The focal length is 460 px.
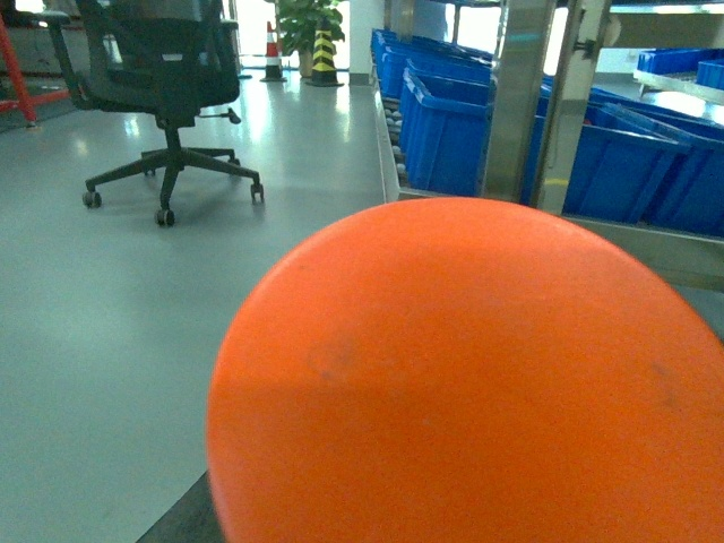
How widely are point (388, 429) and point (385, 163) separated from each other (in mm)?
1026

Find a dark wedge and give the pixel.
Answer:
[186, 518]

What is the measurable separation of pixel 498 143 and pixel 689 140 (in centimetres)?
38.7

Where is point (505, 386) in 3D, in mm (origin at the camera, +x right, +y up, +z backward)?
(20, -16, -68)

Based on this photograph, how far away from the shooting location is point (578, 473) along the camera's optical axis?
6.2 centimetres

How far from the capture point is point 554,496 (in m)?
0.061

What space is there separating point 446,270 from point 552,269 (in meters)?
0.019

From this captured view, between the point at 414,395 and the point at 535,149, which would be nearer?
the point at 414,395

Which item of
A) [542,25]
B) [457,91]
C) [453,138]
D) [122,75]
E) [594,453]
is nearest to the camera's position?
[594,453]

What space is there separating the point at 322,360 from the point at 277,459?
0.62 inches

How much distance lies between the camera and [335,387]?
69 mm

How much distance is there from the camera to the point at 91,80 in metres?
1.415

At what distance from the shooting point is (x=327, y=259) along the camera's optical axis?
0.270ft

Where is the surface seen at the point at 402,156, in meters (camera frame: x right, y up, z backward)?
(0.069, 0.277, -1.011)

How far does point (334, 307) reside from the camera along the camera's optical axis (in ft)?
0.249

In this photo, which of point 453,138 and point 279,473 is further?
point 453,138

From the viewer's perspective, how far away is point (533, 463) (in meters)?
0.063

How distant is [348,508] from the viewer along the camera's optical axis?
0.202 ft
